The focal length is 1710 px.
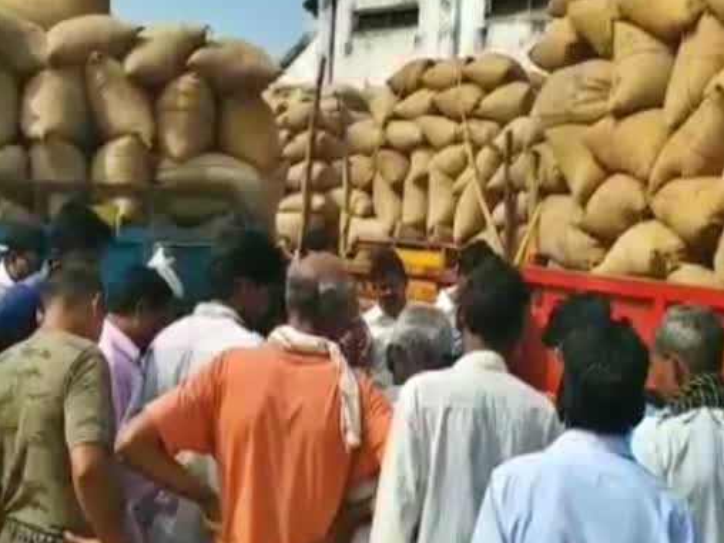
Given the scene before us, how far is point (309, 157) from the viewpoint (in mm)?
11514

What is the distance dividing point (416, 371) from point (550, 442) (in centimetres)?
86

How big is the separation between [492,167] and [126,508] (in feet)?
25.4

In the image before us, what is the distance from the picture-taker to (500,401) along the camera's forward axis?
3.52m

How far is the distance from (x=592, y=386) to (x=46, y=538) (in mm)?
1630

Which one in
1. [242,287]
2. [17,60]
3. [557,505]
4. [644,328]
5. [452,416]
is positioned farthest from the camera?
[17,60]

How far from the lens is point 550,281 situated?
5.86 m

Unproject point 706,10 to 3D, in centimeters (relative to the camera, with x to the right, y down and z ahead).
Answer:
(120, -91, 600)

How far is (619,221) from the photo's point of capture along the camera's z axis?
252 inches

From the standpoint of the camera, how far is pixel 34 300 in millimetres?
4717

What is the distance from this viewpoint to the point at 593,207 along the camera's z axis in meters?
6.58

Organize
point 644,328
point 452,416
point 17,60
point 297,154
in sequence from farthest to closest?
1. point 297,154
2. point 17,60
3. point 644,328
4. point 452,416

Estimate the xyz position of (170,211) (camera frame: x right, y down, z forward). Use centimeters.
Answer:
(-102, -32, 917)

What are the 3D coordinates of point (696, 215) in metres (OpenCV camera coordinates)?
(1.11, -0.18, 5.68)

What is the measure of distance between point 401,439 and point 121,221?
5.51 metres

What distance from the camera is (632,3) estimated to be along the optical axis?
6420 millimetres

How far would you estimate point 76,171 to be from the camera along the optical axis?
354 inches

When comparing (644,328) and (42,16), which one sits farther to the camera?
(42,16)

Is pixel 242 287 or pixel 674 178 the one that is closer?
pixel 242 287

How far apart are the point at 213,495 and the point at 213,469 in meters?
0.11

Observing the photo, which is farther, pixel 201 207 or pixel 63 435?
pixel 201 207

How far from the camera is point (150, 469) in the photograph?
3767 millimetres

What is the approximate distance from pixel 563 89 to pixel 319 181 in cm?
837
